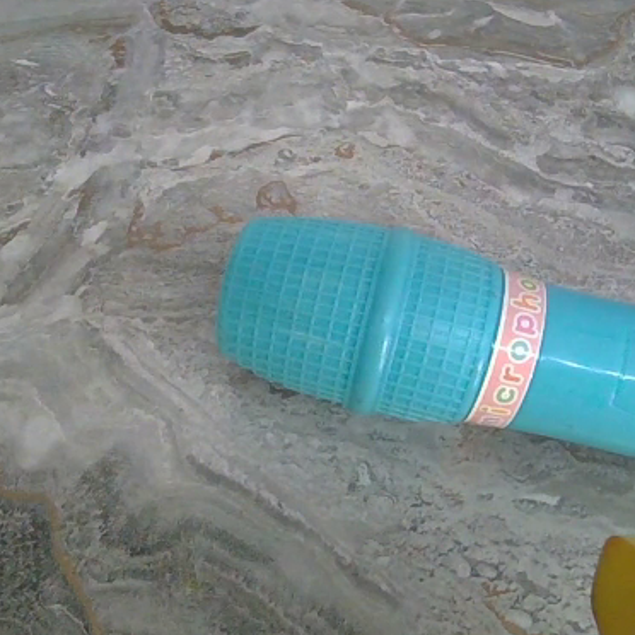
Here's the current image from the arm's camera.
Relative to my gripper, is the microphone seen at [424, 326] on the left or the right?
right
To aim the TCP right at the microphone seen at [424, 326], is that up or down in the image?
up
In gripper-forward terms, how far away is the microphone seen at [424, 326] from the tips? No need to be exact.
approximately 6 centimetres
